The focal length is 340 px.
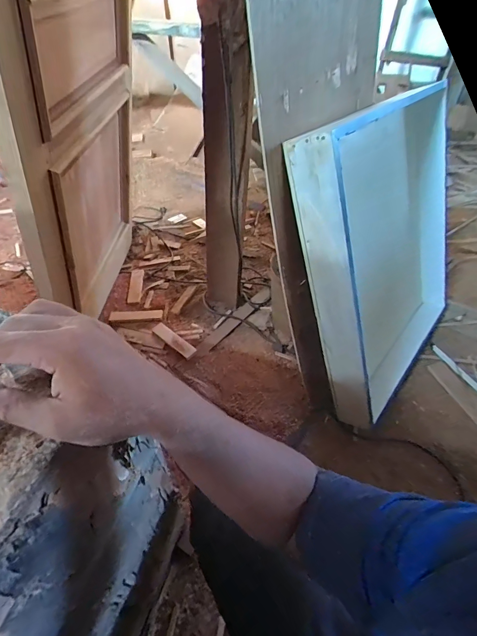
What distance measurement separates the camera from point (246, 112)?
83.6 centimetres

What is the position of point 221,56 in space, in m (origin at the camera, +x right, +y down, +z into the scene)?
(-0.036, -0.564, 0.733)

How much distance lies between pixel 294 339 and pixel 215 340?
0.37 m

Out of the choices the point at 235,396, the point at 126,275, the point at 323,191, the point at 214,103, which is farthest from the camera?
the point at 126,275

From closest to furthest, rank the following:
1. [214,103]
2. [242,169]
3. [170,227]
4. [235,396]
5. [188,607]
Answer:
1. [188,607]
2. [214,103]
3. [242,169]
4. [235,396]
5. [170,227]

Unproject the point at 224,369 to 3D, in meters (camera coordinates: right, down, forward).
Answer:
(-0.048, 0.181, 1.184)

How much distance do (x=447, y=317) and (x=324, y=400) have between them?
0.81 m

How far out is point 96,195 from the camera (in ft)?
3.55

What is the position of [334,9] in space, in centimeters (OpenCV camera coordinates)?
(19.3, -62.1, 68.3)

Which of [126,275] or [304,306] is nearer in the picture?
[304,306]

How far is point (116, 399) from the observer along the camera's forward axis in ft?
0.79

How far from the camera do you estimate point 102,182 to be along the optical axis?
3.708 ft

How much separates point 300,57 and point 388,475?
40.55 inches

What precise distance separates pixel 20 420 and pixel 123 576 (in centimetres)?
38.1

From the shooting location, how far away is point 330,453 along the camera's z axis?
3.277ft

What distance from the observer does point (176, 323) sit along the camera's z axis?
1.33 meters

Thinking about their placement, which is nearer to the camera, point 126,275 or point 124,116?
point 124,116

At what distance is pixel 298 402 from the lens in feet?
3.44

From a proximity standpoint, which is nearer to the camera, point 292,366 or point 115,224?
point 292,366

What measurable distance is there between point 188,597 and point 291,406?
1.768 feet

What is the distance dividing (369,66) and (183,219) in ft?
3.92

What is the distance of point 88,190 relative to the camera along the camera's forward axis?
1.00m

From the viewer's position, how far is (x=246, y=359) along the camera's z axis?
1.17 meters
